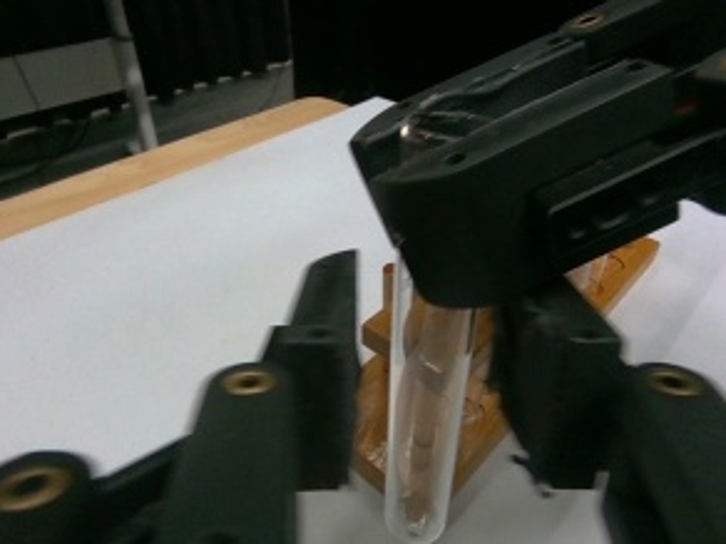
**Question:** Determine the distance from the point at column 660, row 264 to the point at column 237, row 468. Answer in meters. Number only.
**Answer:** 0.350

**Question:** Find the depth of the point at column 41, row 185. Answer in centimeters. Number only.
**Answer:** 171.1

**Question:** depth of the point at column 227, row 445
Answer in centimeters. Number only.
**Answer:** 6.2

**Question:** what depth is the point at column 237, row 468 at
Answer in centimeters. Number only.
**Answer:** 5.9

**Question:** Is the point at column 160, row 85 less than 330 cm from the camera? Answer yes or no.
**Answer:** Yes

